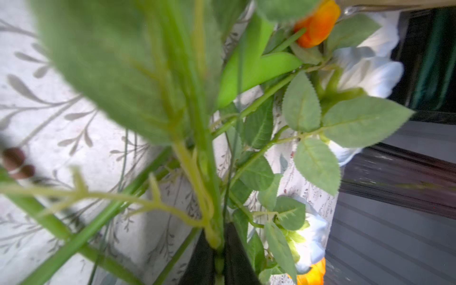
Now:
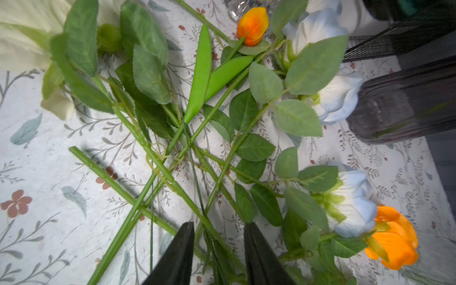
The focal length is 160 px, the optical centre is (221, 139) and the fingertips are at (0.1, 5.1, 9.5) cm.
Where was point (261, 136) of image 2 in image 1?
[265, 159]
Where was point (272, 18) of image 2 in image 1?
[333, 30]
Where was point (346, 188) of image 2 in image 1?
[309, 230]
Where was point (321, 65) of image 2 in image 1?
[369, 125]
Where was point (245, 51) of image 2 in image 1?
[296, 50]
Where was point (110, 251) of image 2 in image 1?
out of view
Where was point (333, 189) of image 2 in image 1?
[299, 229]
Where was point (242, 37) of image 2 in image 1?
[303, 29]
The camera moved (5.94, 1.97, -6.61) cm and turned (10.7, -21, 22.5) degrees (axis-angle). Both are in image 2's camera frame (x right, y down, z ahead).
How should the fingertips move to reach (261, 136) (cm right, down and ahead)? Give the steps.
In image 1: (265, 159)
Lens distortion: small
With the camera's turn undone = (265, 159) rotated by (-10.7, 21, -22.5) degrees = (353, 161)
Parallax in x = 353 - 261 = 92 px
Pixels from centre = 353 - 221 = 132 px
Depth = (focal length × move right - pixels from centre × move ahead) / parallax = (160 × 5.94 - 132 × (-6.61)) / 92 = (950.4 - (-872.52)) / 92 = 1822.92 / 92 = 19.8 cm
Right of the camera = (x - centre x) × depth / focal length = (261 - 221) × 19.8 / 160 = 5.0 cm
Down from the camera = (y - centre y) × depth / focal length = (136 - 139) × 19.8 / 160 = -0.4 cm
From the fingertips = (right, down, depth) - fingertips = (5.0, -0.4, 19.8) - (0.1, 5.1, 9.5) = (4.9, -5.5, 10.3) cm
Between the fingers? no
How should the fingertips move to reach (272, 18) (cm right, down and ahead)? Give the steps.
In image 1: (333, 30)
Lens distortion: small
With the camera's turn undone = (333, 30) rotated by (-10.7, 21, -22.5) degrees = (360, -8)
Parallax in x = 360 - 272 = 88 px
Pixels from centre = 360 - 221 = 139 px
Depth = (focal length × move right - pixels from centre × move ahead) / parallax = (160 × 5.94 - 139 × (-6.61)) / 88 = (950.4 - (-918.79)) / 88 = 1869.19 / 88 = 21.2 cm
Right of the camera ≈ 6.9 cm
Down from the camera ≈ -15.0 cm
From the fingertips = (right, down, depth) - fingertips = (6.9, -15.0, 21.2) - (0.1, 5.1, 9.5) = (6.8, -20.1, 11.7) cm
Between the fingers? no
